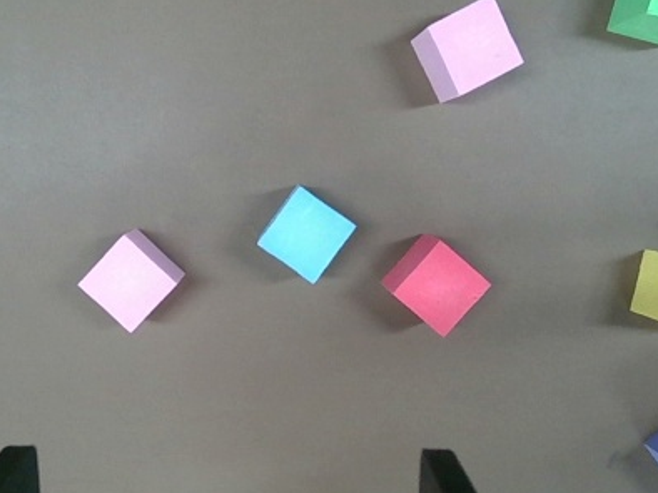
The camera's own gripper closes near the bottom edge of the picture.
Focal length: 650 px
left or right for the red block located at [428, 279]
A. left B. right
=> B
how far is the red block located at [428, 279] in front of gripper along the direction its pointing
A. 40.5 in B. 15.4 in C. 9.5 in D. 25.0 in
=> B
